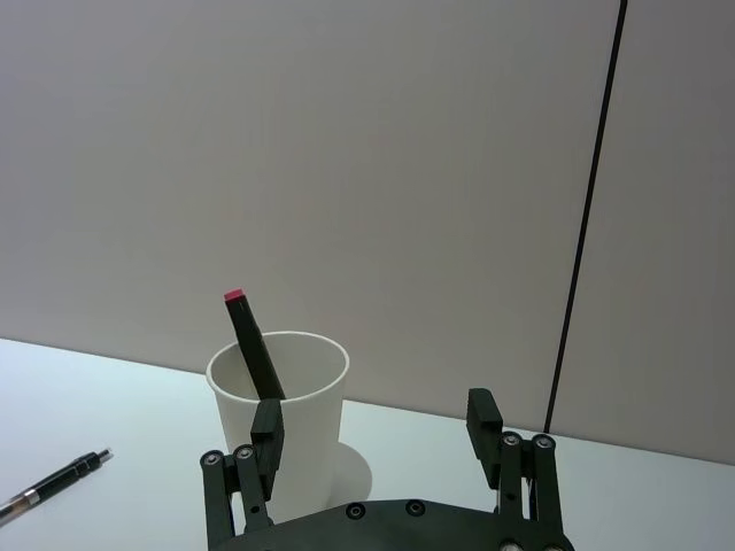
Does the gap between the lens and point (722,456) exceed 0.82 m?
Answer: No
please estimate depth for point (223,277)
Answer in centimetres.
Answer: 43.4 cm
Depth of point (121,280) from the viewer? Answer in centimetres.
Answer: 47.2 cm
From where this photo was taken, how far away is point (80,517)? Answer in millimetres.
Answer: 320 mm
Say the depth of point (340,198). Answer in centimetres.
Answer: 37.2 cm
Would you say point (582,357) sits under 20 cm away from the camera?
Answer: No
